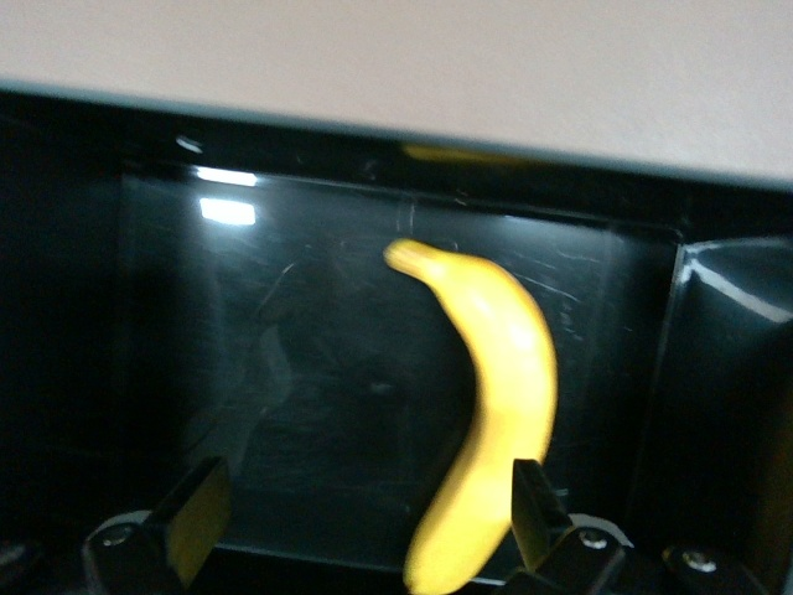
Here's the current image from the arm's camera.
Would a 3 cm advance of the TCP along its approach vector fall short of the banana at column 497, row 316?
Yes.
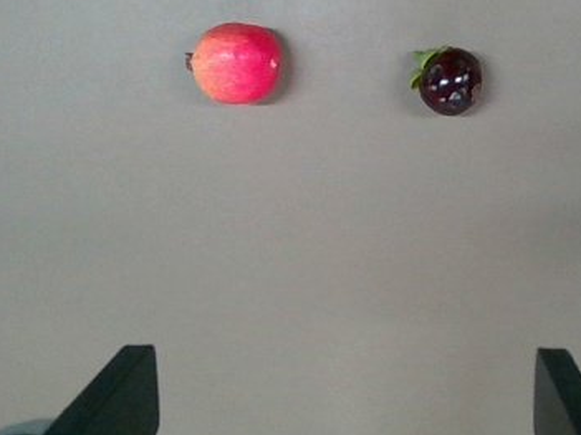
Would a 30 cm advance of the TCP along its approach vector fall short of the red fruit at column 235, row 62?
Yes.
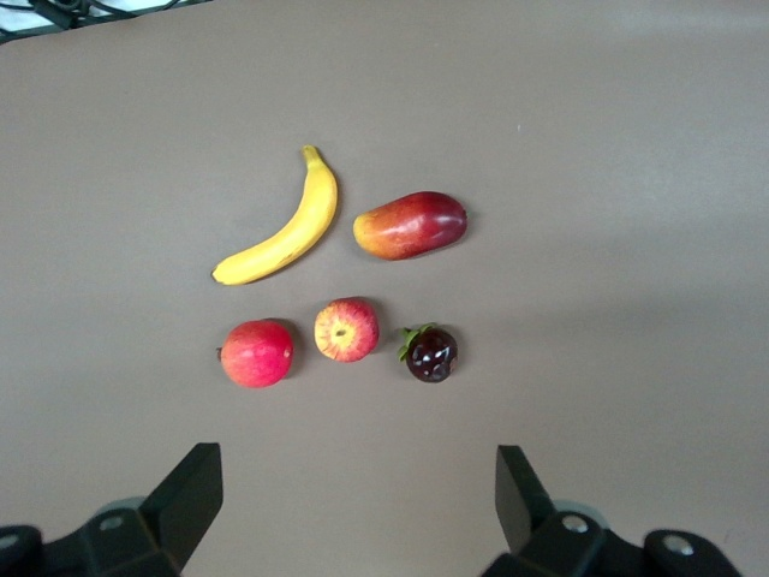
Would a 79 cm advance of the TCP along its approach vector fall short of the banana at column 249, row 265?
No.
